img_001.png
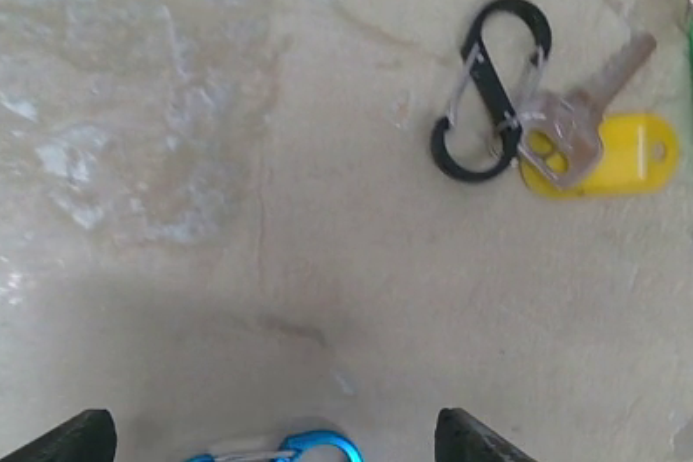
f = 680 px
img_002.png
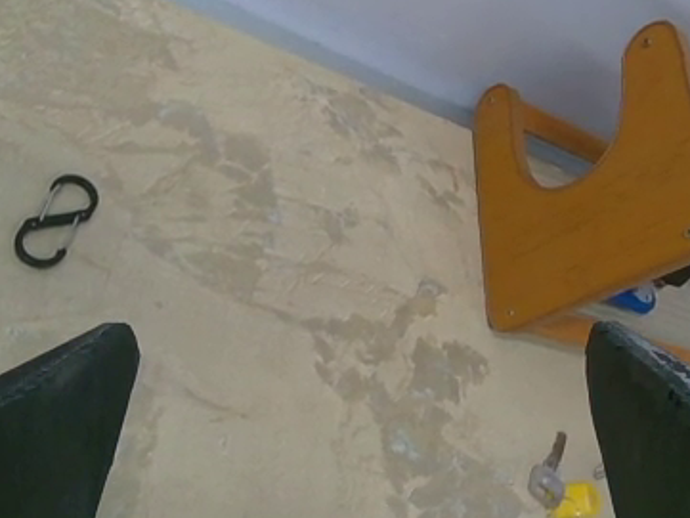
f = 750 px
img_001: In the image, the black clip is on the right.
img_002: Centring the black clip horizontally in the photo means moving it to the right.
